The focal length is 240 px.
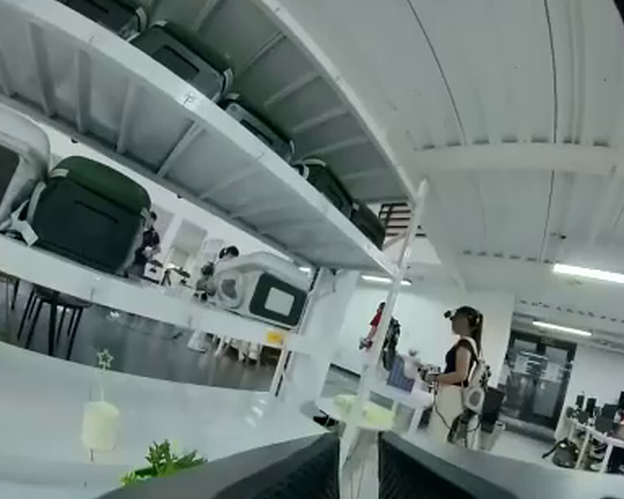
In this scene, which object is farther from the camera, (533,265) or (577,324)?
(577,324)

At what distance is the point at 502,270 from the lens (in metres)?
3.267

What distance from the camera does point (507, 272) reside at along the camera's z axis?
3223 mm

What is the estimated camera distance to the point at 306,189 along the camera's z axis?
733 millimetres

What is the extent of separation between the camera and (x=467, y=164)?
6.197 feet

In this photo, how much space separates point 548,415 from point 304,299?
22.934 feet

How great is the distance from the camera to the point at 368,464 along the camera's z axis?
1691 mm

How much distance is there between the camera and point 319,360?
1425 mm

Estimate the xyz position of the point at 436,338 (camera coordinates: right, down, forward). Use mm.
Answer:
(2410, 1690, 4134)

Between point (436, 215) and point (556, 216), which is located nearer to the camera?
point (556, 216)

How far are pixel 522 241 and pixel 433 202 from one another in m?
1.361

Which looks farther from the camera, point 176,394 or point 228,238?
point 228,238

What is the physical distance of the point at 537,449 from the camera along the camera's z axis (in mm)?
2327

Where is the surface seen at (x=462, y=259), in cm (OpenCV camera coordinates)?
(241.5, 7.1, 353.6)

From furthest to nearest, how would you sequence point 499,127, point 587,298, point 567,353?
point 567,353
point 587,298
point 499,127

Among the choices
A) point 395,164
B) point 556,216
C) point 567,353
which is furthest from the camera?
point 567,353

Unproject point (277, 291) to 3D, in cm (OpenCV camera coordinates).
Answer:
(-12.9, 15.0, 88.9)

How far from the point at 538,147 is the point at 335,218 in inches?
76.80

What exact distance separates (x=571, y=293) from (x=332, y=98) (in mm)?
4813

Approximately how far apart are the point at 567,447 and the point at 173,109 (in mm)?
5637

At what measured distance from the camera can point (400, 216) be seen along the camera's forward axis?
4.814m

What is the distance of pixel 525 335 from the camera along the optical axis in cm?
436.9

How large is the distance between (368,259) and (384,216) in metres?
4.294
